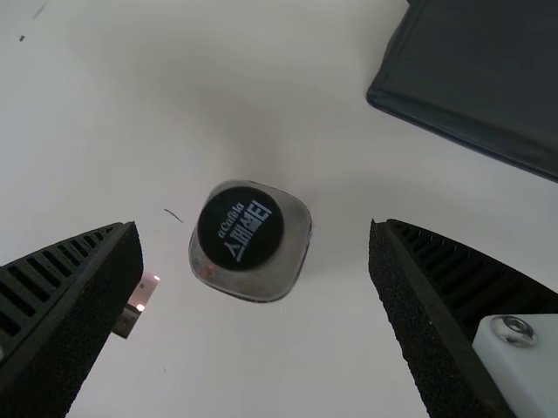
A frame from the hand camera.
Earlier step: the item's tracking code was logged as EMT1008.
what depth is the spot at pixel 356,17 at
Report lengths in centimetres. Answer in JSON.
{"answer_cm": 35.7}
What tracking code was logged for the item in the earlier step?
EMT1008
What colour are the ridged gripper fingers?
Black
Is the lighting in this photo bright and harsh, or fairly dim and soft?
Fairly dim and soft
The spot at pixel 248,68 closer than the bottle at 252,243? Answer in JSON.
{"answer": false}
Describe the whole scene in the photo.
A small rounded-square container with a labelled round top sits on a pale surface between two ridged gripper fingers. A dark flat object lies in the upper right corner, and a small shiny piece is partly visible beside the left finger. A few small dark marks are scattered on the surface.
